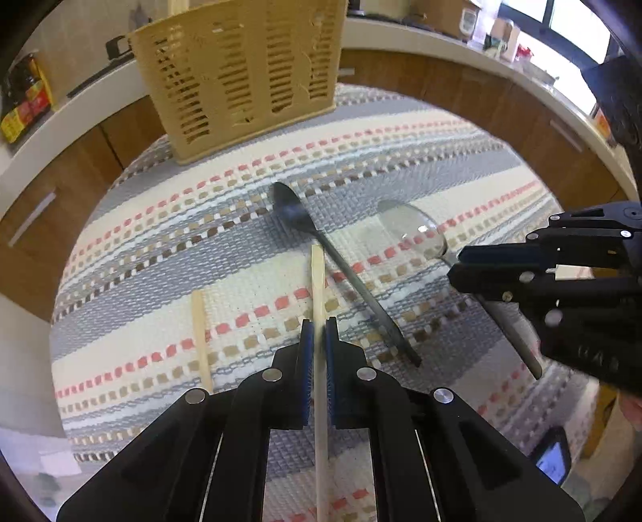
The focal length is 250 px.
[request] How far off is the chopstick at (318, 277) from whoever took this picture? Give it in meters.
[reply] 0.146 meters
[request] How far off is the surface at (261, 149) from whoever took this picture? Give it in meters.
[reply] 0.206 meters
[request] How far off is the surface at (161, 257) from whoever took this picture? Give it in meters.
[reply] 0.153 meters
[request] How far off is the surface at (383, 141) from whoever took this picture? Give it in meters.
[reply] 0.217 meters
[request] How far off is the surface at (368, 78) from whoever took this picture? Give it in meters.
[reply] 0.333 meters
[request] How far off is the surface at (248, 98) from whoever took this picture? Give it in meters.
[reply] 0.174 meters
